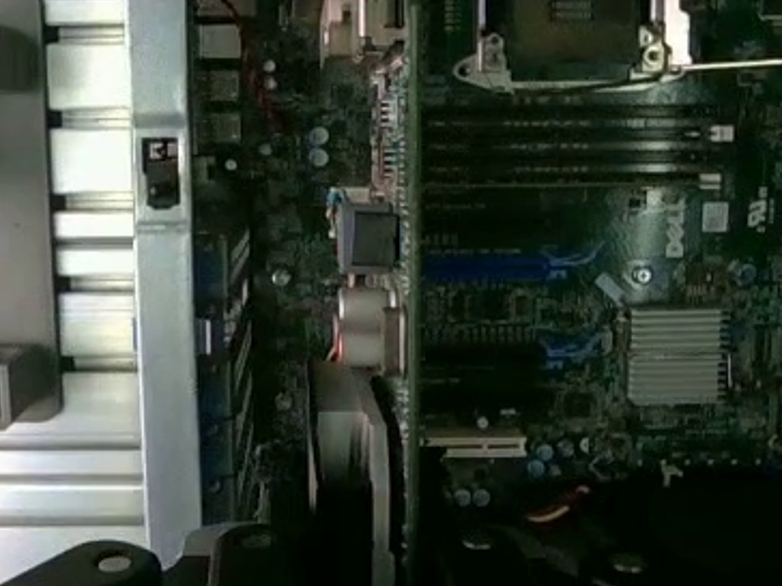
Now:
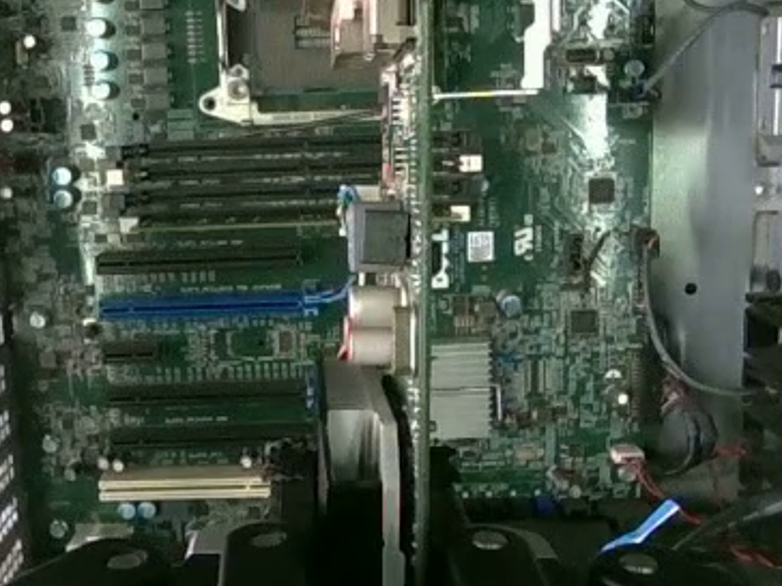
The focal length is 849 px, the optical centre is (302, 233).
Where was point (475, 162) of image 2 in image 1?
[728, 132]
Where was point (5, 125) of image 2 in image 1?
[269, 83]
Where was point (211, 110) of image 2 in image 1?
[465, 77]
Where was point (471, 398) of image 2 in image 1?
[702, 364]
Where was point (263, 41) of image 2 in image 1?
[519, 12]
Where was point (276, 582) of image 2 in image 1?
on the gripper
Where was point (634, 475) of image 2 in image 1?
out of view
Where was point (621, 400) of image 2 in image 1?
out of view
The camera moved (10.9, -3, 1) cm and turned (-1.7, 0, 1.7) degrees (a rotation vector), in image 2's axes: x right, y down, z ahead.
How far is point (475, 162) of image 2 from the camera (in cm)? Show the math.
Same point in image 1: (728, 132)
Lens distortion: small
With the camera's turn undone = (728, 132) rotated by (1.7, 0, -1.7) degrees = (726, 94)
Parallax in x = 726 - 475 = 251 px
Pixels from centre = 726 - 302 = 424 px
Depth = (focal length * move right - pixels from centre * move ahead) / parallax = (849 * 10.9 - 424 * 1) / 251 = (9254.1 - 424) / 251 = 8830.1 / 251 = 35.2 cm
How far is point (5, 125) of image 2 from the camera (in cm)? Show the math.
Same point in image 1: (269, 83)
Lens distortion: small
With the camera's turn undone = (269, 83) rotated by (1.7, 0, -1.7) degrees = (264, 58)
Parallax in x = 264 - 5 = 259 px
Pixels from centre = 264 - 302 = -38 px
Depth = (focal length * move right - pixels from centre * move ahead) / parallax = (849 * 10.9 - (-38) * 1) / 259 = (9254.1 - (-38)) / 259 = 9292.1 / 259 = 35.9 cm
